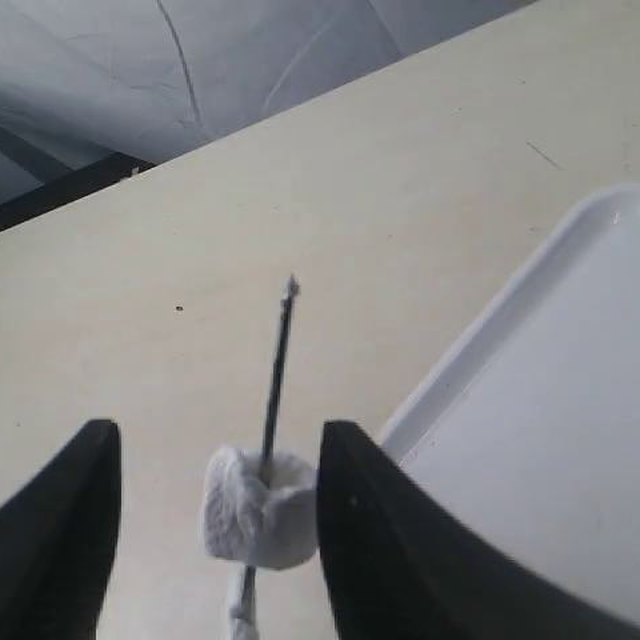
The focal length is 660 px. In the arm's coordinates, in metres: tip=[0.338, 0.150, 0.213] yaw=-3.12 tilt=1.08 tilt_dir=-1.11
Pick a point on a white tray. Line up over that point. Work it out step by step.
White tray: at (524, 432)
Where the gripper would land: (558, 607)
Error right in the picture: about 0.004 m
Error up in the picture: about 0.076 m
Picture right, in the arm's axes = (cos(yaw), sin(yaw)) = (cos(-3.12), sin(-3.12)) = (-1.000, -0.022)
Picture up, in the arm's axes = (-sin(yaw), cos(yaw)) = (0.022, -1.000)
Move = error right * picture right + error up * picture up = 0.004 * (-1.000, -0.022) + 0.076 * (0.022, -1.000) = (-0.002, -0.076) m
Goal = tip + move = (0.338, 0.150) + (-0.002, -0.076) = (0.336, 0.074) m
Length of the move = sqrt((-0.002)^2 + (-0.076)^2) = 0.076 m
Lined up already (within 0.02 m)? 0.076 >= 0.02, so no
